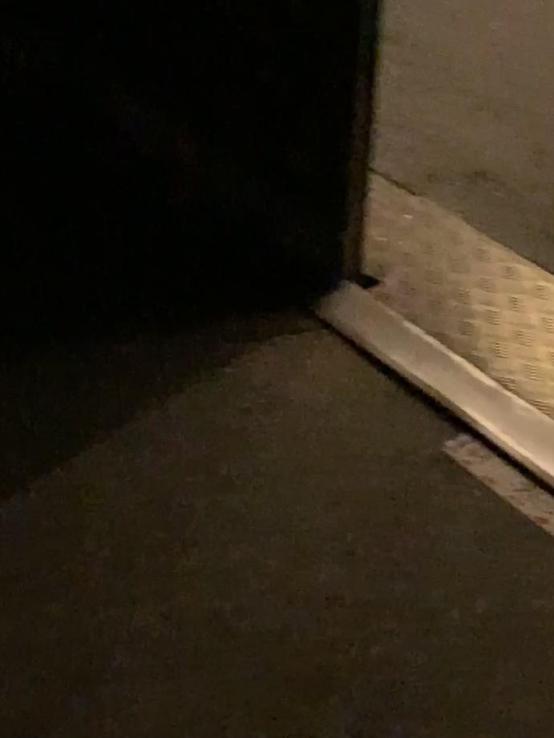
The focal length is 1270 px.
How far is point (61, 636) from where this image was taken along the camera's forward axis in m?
1.52

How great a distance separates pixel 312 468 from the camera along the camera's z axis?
172 centimetres

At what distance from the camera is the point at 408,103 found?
2.50 metres

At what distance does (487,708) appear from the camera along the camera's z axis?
1465 mm

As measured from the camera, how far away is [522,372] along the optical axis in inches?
74.2

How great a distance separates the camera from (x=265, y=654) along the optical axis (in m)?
1.51

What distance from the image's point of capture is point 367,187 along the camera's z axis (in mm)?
2235

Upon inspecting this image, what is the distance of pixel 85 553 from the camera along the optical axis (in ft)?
5.28

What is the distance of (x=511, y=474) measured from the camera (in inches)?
67.4
